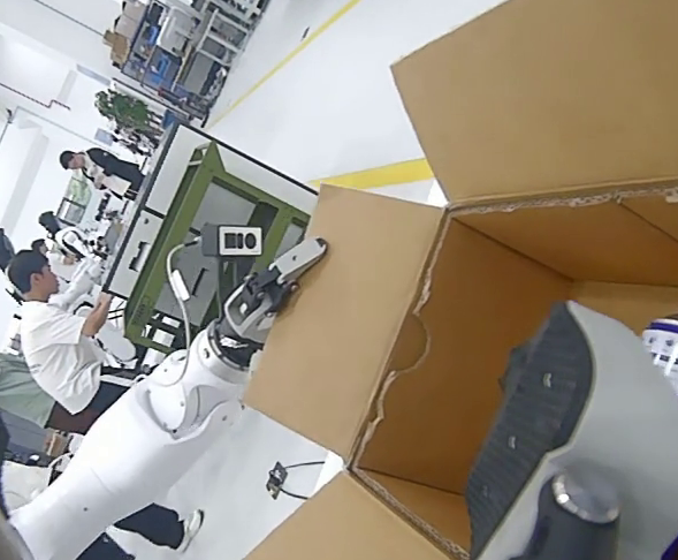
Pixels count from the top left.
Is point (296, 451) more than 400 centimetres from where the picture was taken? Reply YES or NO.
NO
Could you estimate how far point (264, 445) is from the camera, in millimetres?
2290 millimetres
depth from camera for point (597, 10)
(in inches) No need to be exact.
11 inches
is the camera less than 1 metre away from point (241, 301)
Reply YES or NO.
YES
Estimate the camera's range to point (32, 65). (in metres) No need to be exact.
5.95 metres
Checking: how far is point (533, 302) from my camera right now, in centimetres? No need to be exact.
44 centimetres
